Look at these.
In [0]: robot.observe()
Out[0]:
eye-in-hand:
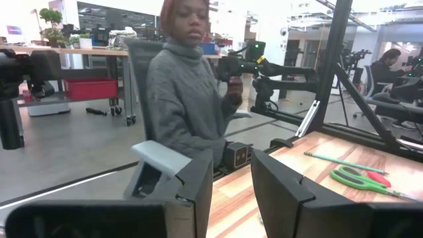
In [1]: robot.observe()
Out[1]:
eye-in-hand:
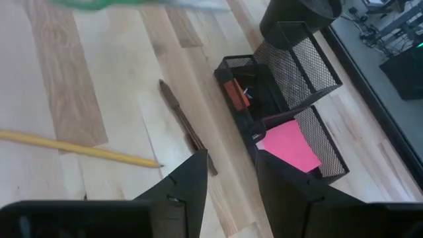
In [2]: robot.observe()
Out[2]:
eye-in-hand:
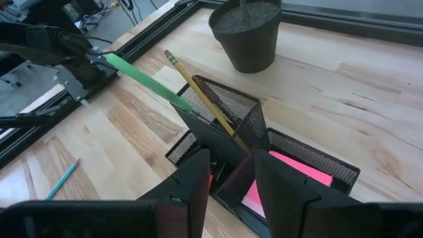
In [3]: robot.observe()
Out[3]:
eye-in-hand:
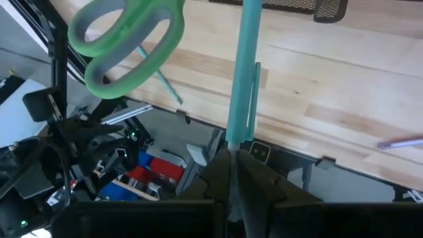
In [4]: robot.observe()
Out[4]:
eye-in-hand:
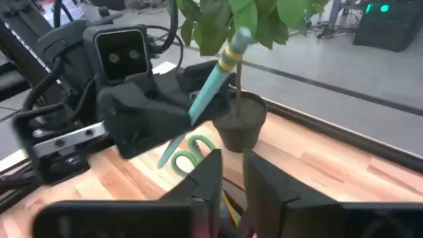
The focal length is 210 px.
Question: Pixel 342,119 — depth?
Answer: 1.73 meters

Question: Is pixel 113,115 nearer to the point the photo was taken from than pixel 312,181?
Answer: Yes

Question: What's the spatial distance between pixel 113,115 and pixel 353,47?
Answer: 3.01 meters

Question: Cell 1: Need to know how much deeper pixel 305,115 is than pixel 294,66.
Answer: 0.05 meters

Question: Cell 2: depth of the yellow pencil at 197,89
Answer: 0.26 meters

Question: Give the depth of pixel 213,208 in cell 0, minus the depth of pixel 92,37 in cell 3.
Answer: -0.06 meters

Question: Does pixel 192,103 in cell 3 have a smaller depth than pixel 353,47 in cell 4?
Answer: Yes

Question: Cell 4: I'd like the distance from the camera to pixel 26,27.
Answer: 0.27 meters

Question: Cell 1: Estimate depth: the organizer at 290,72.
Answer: 0.27 meters

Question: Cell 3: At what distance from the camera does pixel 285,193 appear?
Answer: 0.06 meters

